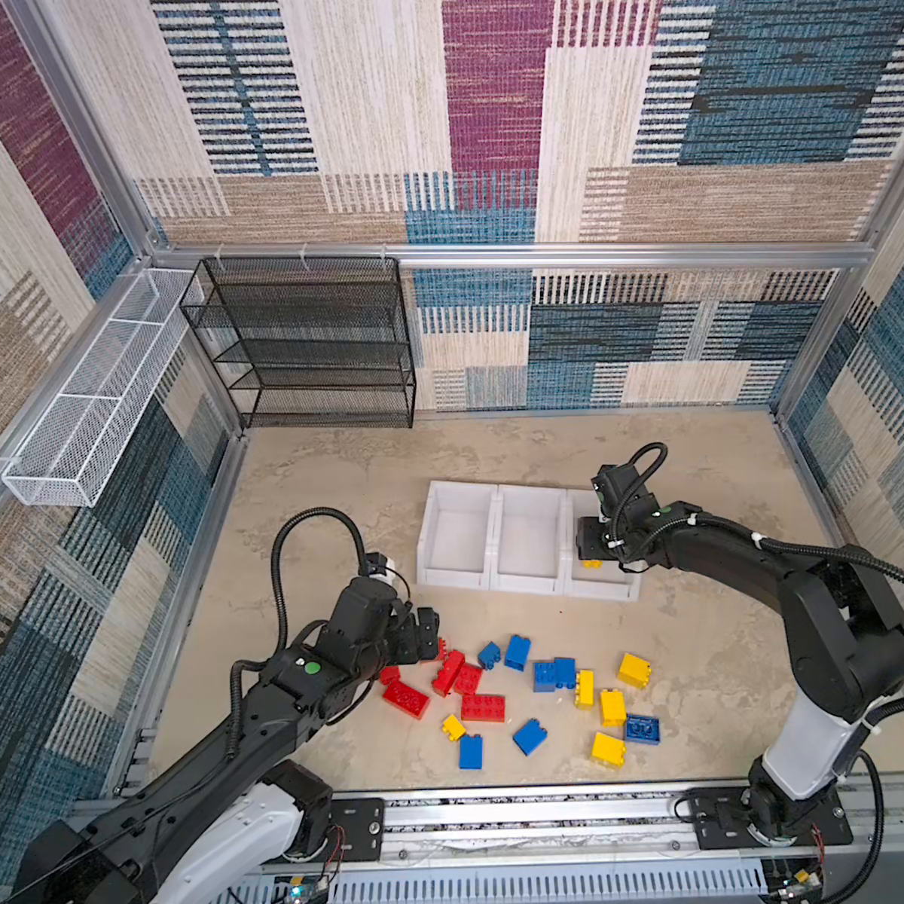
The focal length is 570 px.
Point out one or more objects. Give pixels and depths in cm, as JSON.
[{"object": "small yellow lego brick", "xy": [454, 730], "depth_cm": 81.7}, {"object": "white wire mesh basket", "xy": [69, 456], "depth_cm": 71.3}, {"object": "black wire shelf rack", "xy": [292, 342], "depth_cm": 111.3}, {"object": "aluminium base rail", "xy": [609, 841], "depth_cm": 74.0}]
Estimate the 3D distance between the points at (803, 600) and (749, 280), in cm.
74.2
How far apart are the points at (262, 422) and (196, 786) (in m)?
0.884
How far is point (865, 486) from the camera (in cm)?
101.4
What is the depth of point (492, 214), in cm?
92.7
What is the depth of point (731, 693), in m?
0.859
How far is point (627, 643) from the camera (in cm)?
91.5
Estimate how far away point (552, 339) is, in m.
1.130
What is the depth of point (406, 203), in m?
0.907
